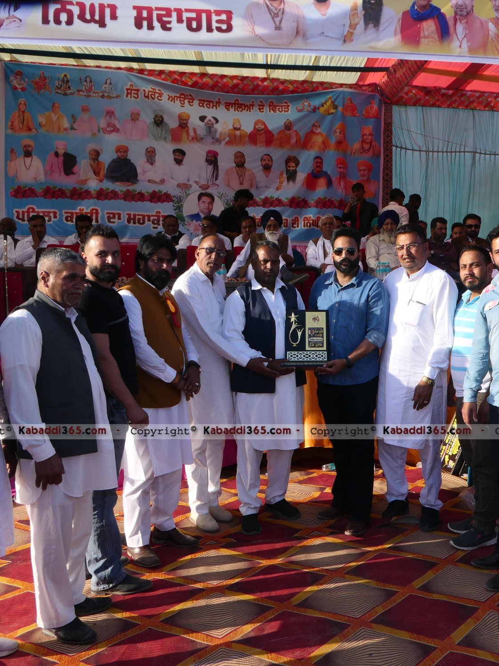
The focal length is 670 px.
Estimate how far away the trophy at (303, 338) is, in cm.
375.0
